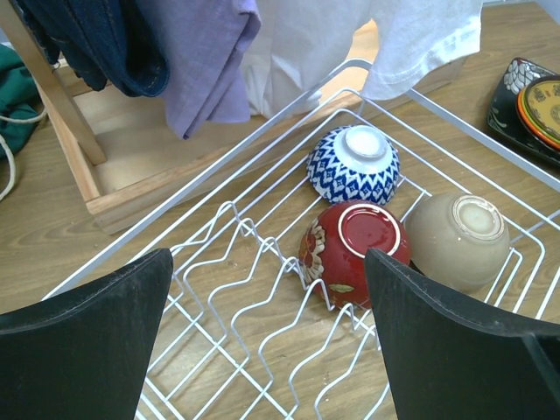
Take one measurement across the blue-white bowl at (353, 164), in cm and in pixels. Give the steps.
Real size ≈ 10.6 cm
Opposite edges: (307, 162), (399, 166)
Size in the image = √((399 - 307)² + (166 - 162)²) = 92 px
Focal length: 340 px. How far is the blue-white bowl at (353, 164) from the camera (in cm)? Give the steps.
Distance from the camera = focal length · real size / size in the image = 340 · 10.6 / 92 = 39.2 cm
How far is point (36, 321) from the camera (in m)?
0.074
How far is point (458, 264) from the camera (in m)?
0.337
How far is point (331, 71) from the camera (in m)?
0.336
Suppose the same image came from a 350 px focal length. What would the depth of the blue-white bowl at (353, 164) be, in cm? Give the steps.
Distance from the camera = focal length · real size / size in the image = 350 · 10.6 / 92 = 40.3 cm
